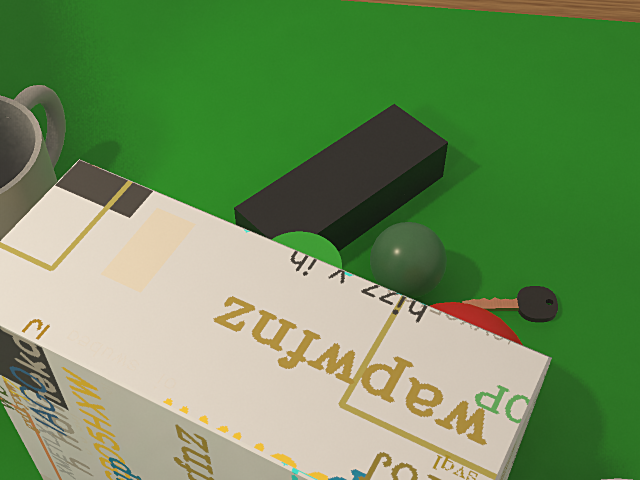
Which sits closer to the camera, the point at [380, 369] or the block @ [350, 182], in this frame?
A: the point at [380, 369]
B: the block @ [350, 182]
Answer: A: the point at [380, 369]
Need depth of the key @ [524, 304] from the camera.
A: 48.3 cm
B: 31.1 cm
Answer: A: 48.3 cm
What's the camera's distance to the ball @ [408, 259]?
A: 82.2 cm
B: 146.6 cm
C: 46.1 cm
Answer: C: 46.1 cm
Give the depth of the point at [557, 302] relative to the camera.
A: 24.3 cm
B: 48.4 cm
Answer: B: 48.4 cm
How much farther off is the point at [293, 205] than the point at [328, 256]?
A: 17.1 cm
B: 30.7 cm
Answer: A: 17.1 cm
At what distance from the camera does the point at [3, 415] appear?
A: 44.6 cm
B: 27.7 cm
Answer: A: 44.6 cm
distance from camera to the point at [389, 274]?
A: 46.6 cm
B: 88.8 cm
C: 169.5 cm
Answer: A: 46.6 cm
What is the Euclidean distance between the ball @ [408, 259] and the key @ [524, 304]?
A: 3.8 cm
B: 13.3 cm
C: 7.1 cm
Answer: C: 7.1 cm
